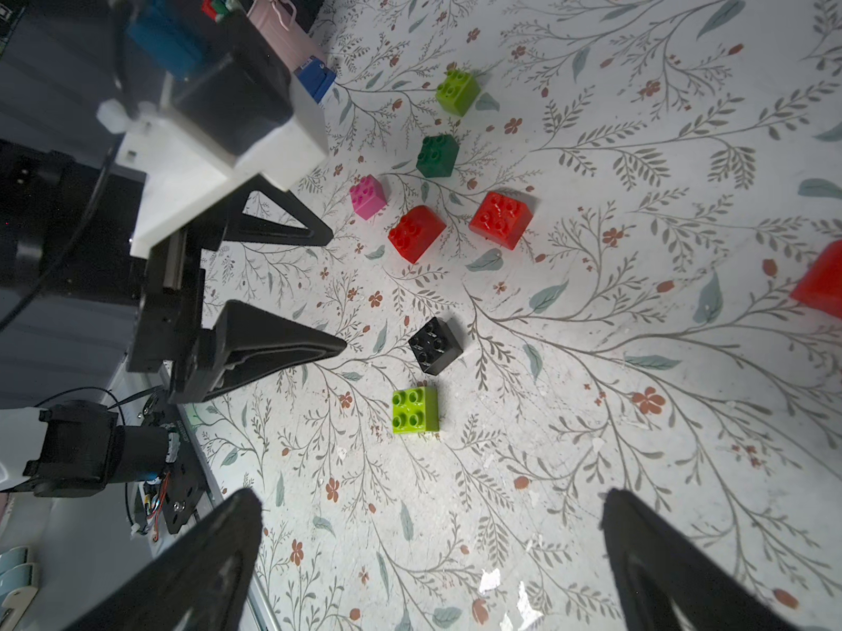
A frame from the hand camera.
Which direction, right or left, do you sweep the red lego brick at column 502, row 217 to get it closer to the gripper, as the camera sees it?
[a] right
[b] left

b

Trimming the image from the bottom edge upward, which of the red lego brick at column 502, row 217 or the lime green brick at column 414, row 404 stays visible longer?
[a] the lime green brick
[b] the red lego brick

b

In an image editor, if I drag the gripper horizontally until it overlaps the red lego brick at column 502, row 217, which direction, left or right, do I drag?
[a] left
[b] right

b

